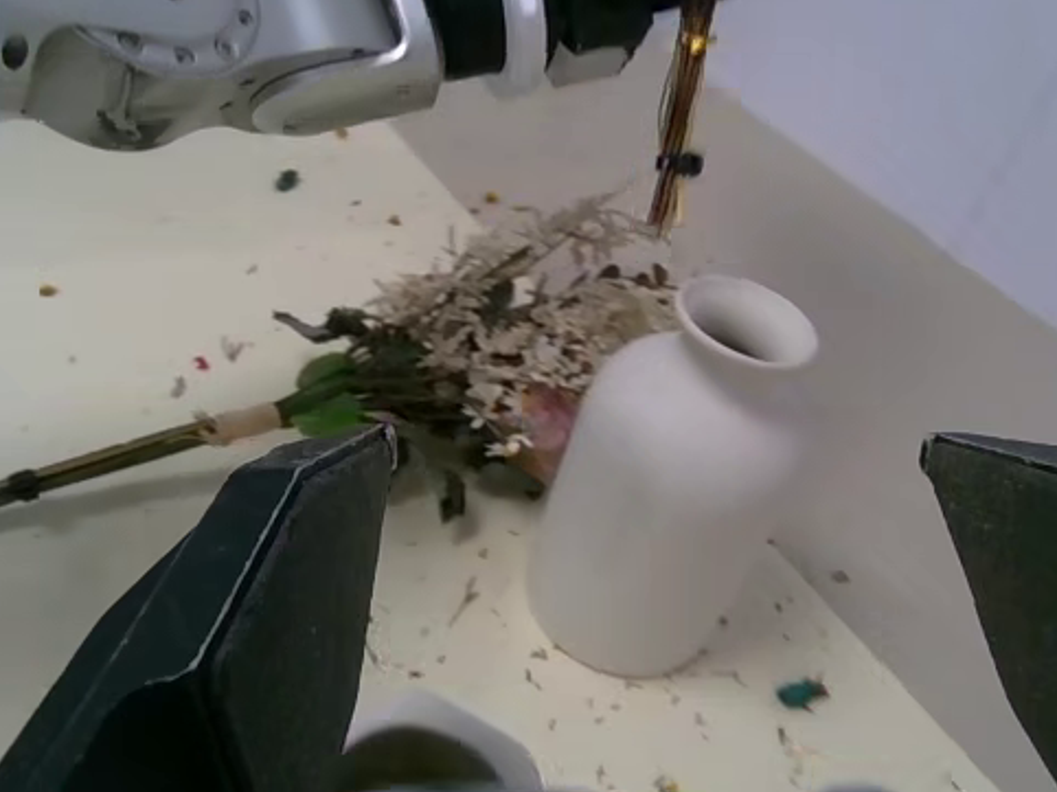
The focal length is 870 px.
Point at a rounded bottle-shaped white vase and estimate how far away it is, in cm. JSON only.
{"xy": [685, 450], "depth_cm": 26.0}
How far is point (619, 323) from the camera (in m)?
0.36
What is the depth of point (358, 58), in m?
0.25
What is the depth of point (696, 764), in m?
0.30
